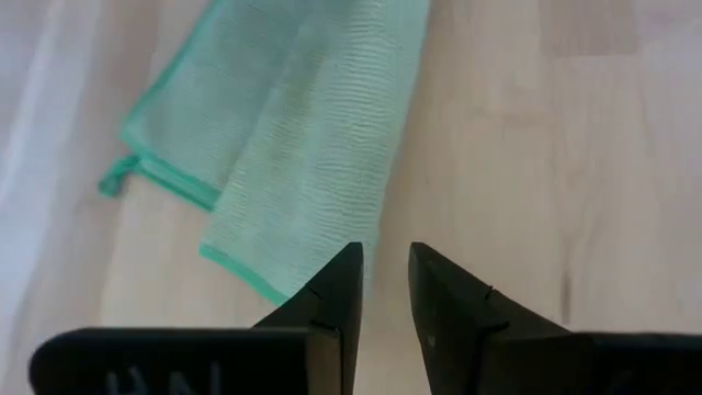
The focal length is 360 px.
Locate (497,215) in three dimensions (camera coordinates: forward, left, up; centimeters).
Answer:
(17.6, -7.1, -0.7)

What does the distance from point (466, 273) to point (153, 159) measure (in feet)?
0.651

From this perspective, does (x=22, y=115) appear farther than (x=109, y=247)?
Yes

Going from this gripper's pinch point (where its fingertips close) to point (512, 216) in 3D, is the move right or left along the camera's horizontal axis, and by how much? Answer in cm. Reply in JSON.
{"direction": "right", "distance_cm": 6.8}

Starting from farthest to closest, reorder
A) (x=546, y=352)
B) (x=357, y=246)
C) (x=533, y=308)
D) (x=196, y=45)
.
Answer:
(x=196, y=45)
(x=533, y=308)
(x=357, y=246)
(x=546, y=352)

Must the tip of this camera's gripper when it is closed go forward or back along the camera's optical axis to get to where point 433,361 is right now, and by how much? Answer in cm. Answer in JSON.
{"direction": "back", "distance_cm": 2.8}

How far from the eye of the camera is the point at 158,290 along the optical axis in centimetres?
19.3

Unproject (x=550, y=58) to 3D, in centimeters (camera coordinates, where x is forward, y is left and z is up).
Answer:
(19.1, -10.6, 7.7)

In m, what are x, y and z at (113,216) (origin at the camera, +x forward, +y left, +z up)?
(0.207, 0.142, -0.009)

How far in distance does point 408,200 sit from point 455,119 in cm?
5.1

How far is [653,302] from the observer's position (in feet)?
0.517

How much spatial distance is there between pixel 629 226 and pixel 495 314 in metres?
0.147

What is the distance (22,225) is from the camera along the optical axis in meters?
0.215

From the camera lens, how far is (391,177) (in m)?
0.188

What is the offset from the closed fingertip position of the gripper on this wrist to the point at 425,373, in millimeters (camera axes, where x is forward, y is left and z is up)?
(55, -23, -61)

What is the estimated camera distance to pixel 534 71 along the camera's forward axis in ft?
0.624

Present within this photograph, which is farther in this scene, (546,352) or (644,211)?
(644,211)

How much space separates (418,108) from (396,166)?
0.036 meters

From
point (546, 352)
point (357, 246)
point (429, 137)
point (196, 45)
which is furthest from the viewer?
point (196, 45)

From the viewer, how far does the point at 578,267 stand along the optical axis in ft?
0.542

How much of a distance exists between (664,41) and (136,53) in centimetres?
31.1

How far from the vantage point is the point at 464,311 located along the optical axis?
65 mm

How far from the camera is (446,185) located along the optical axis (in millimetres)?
183

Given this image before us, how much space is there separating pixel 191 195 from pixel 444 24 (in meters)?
0.176

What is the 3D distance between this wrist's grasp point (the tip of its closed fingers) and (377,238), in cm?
7.2

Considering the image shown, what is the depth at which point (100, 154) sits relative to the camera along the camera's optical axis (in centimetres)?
21.9

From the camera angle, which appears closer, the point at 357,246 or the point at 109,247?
the point at 357,246
